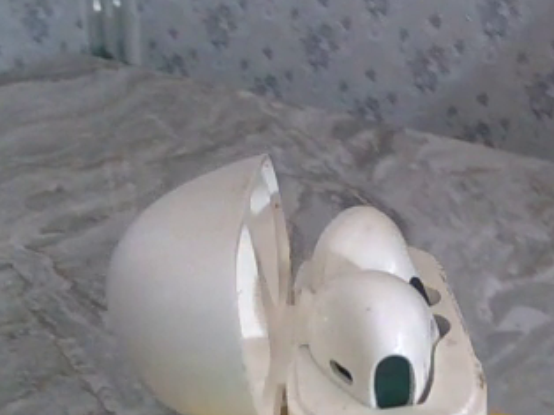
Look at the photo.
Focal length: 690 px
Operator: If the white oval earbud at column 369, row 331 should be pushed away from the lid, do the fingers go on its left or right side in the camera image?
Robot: left
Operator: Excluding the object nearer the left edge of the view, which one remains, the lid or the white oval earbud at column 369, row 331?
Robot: the white oval earbud
